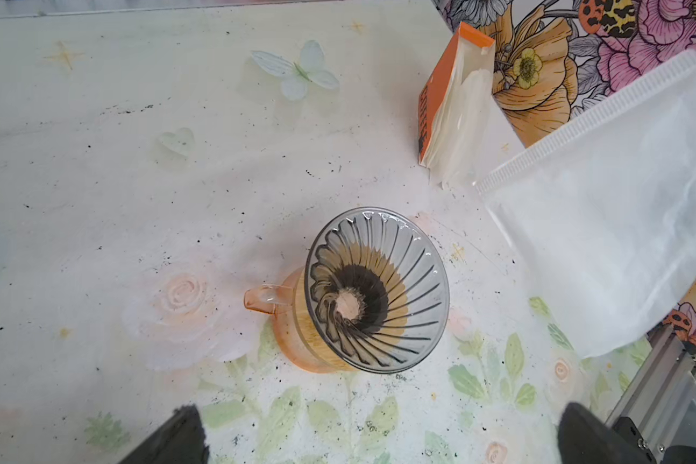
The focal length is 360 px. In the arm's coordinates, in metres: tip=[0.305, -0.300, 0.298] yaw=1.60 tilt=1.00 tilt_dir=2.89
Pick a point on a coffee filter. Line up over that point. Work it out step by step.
Coffee filter: pixel (617, 223)
Where the gripper would land: (255, 427)
Error right in the image ≈ 0.131 m
Error up in the image ≈ 0.083 m
Image right, in the arm's axes = (cos(yaw), sin(yaw)) = (cos(1.60), sin(1.60)) = (-0.029, 1.000)
Image up, in the arm's axes = (-sin(yaw), cos(yaw)) = (-1.000, -0.029)
Move = error right × image right + error up × image up = 0.131 × (-0.029, 1.000) + 0.083 × (-1.000, -0.029) = (-0.087, 0.129) m
New position = tip + move = (0.305, -0.300) + (-0.087, 0.129) = (0.218, -0.171) m
Length of the move = √((-0.087)² + 0.129²) = 0.156 m
Lined up already (within 0.02 m)? 0.156 ≥ 0.02, so no
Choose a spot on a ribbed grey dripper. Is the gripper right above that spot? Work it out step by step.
Ribbed grey dripper: pixel (378, 290)
Where the gripper would land: (255, 427)
Error right in the image ≈ 0.077 m
Error up in the image ≈ 0.097 m
Image right, in the arm's axes = (cos(yaw), sin(yaw)) = (cos(1.60), sin(1.60)) = (-0.029, 1.000)
Image up, in the arm's axes = (-sin(yaw), cos(yaw)) = (-1.000, -0.029)
Move = error right × image right + error up × image up = 0.077 × (-0.029, 1.000) + 0.097 × (-1.000, -0.029) = (-0.099, 0.074) m
New position = tip + move = (0.305, -0.300) + (-0.099, 0.074) = (0.206, -0.226) m
Length of the move = √((-0.099)² + 0.074²) = 0.124 m
Lined up (within 0.02 m)? 0.124 ≥ 0.02, so no
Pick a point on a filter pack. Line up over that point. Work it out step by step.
Filter pack: pixel (451, 116)
Where the gripper would land: (255, 427)
Error right in the image ≈ 0.185 m
Error up in the image ≈ 0.329 m
Image right, in the arm's axes = (cos(yaw), sin(yaw)) = (cos(1.60), sin(1.60)) = (-0.029, 1.000)
Image up, in the arm's axes = (-sin(yaw), cos(yaw)) = (-1.000, -0.029)
Move = error right × image right + error up × image up = 0.185 × (-0.029, 1.000) + 0.329 × (-1.000, -0.029) = (-0.334, 0.175) m
New position = tip + move = (0.305, -0.300) + (-0.334, 0.175) = (-0.029, -0.125) m
Length of the move = √((-0.334)² + 0.175²) = 0.377 m
Lined up already (within 0.02 m)? 0.377 ≥ 0.02, so no
